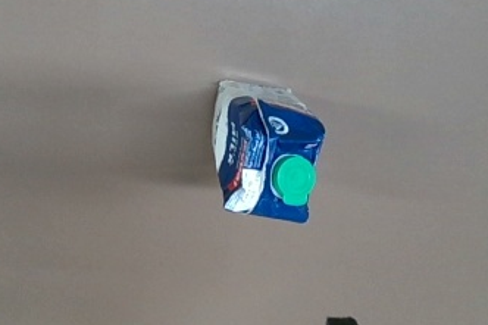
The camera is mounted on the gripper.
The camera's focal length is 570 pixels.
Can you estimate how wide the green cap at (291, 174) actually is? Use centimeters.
3.3 centimeters
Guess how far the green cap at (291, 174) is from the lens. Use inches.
16.2 inches
